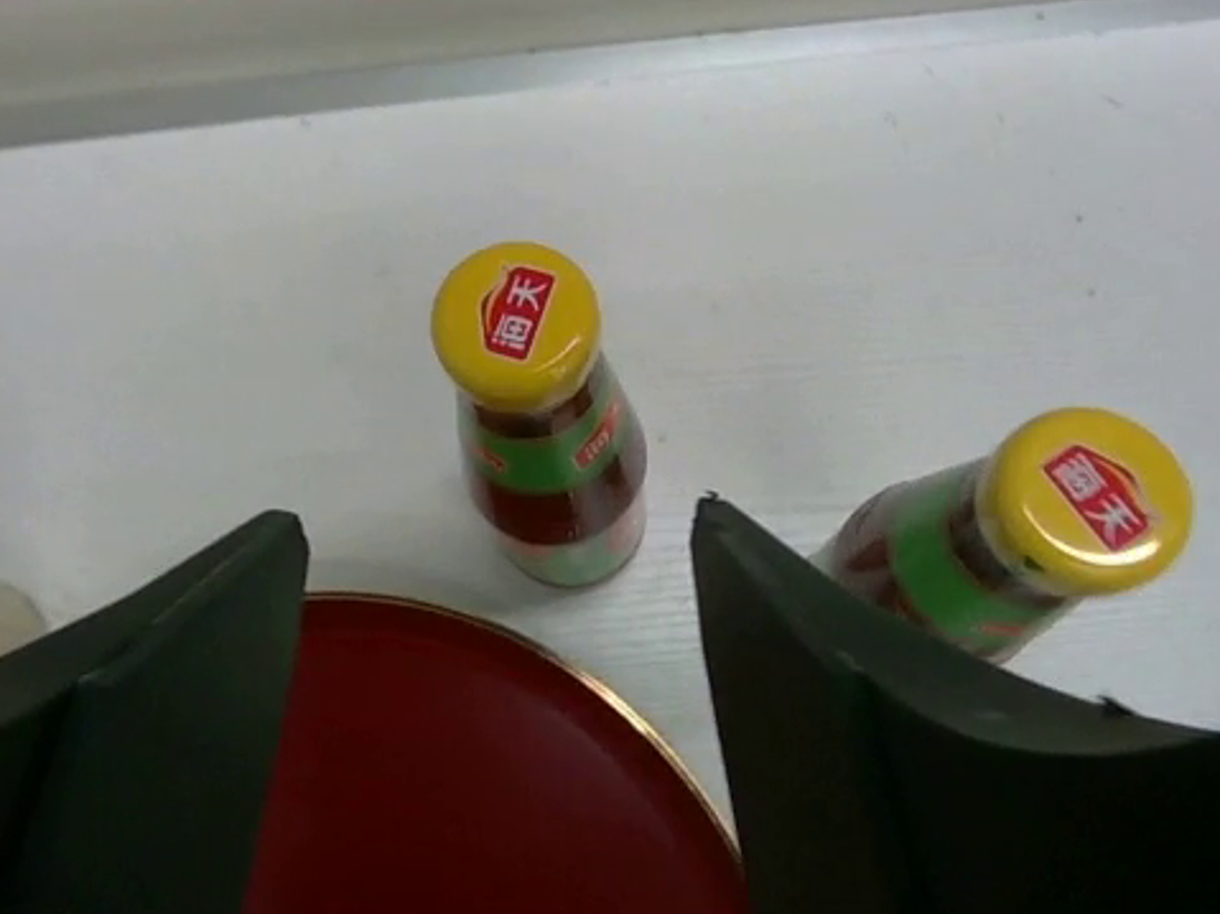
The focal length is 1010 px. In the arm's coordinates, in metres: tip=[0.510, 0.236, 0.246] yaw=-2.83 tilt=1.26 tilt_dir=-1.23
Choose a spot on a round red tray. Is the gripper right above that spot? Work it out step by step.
Round red tray: at (482, 831)
Going straight down, the gripper lands at: (578, 681)
Offset right in the image ≈ -0.036 m
Offset up in the image ≈ -0.045 m
Image right, in the arm's axes = (cos(yaw), sin(yaw)) = (cos(-2.83), sin(-2.83)) = (-0.952, -0.307)
Image up, in the arm's axes = (-sin(yaw), cos(yaw)) = (0.307, -0.952)
Move = offset right × image right + offset up × image up = -0.036 × (-0.952, -0.307) + (-0.045) × (0.307, -0.952) = (0.020, 0.054) m
New position = tip + move = (0.510, 0.236) + (0.020, 0.054) = (0.530, 0.290) m
Length of the move = √(0.020² + 0.054²) = 0.058 m
Lined up (within 0.02 m)? 0.058 ≥ 0.02, so no
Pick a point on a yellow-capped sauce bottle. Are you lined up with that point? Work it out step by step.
Yellow-capped sauce bottle: at (556, 457)
Going straight down, the gripper lands at: (578, 681)
Offset right in the image ≈ 0.003 m
Offset up in the image ≈ 0.037 m
Image right, in the arm's axes = (cos(yaw), sin(yaw)) = (cos(-2.83), sin(-2.83)) = (-0.952, -0.307)
Image up, in the arm's axes = (-sin(yaw), cos(yaw)) = (0.307, -0.952)
Move = offset right × image right + offset up × image up = 0.003 × (-0.952, -0.307) + 0.037 × (0.307, -0.952) = (0.009, -0.036) m
New position = tip + move = (0.510, 0.236) + (0.009, -0.036) = (0.519, 0.200) m
Length of the move = √(0.009² + (-0.036)²) = 0.037 m
Lined up (within 0.02 m)? 0.037 ≥ 0.02, so no
